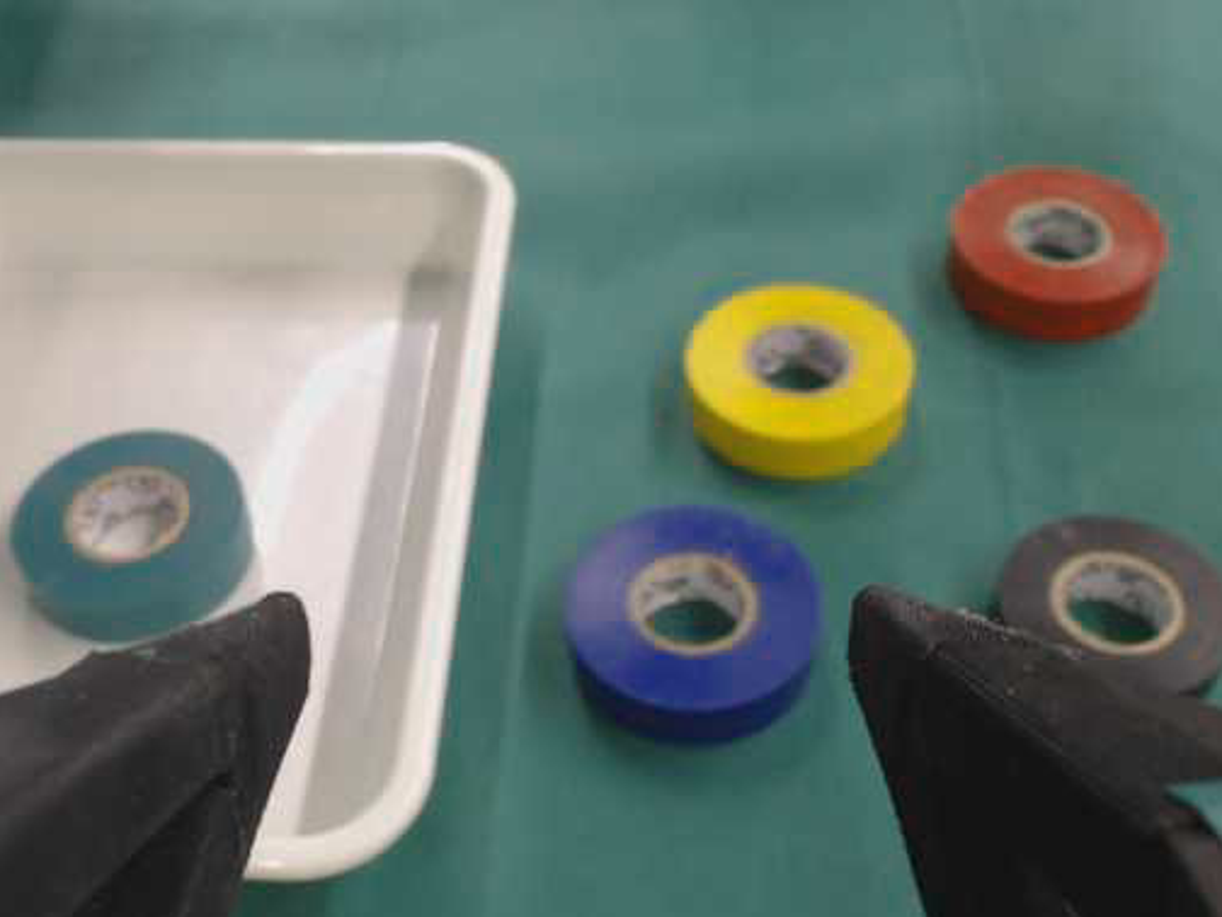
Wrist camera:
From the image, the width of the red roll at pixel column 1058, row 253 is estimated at 7.4 cm.
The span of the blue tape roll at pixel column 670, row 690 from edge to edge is 7.3 cm.
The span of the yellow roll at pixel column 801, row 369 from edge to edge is 7.2 cm.
